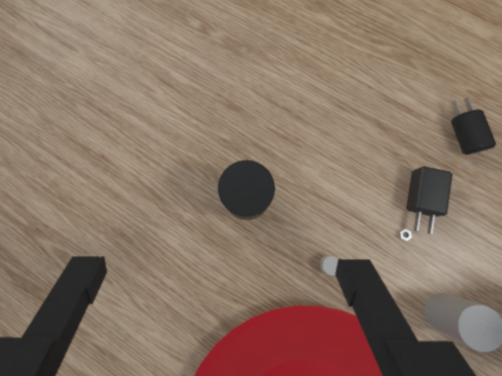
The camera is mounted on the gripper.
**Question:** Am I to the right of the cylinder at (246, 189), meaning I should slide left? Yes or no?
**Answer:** No

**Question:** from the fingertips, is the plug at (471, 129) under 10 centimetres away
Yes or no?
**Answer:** No

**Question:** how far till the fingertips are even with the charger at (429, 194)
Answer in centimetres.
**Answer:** 15.0 centimetres

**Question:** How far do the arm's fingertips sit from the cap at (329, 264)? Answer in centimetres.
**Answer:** 19.5 centimetres

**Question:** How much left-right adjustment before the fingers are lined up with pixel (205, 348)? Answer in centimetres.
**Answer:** 1.8 centimetres to the left

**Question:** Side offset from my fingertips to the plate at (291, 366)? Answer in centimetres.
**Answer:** 6.5 centimetres to the right

